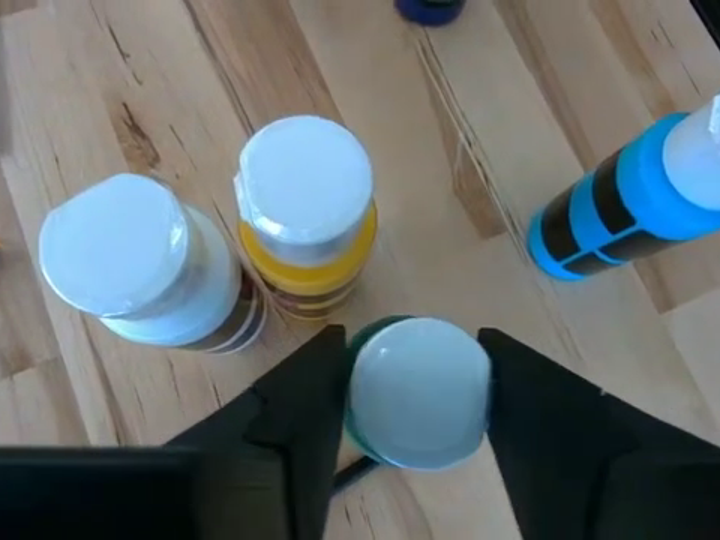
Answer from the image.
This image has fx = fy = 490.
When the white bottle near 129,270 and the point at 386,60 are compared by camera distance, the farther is the point at 386,60.
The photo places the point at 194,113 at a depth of 20cm.
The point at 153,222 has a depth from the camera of 9cm.
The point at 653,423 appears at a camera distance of 6cm.
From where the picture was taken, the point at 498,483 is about 18cm away.
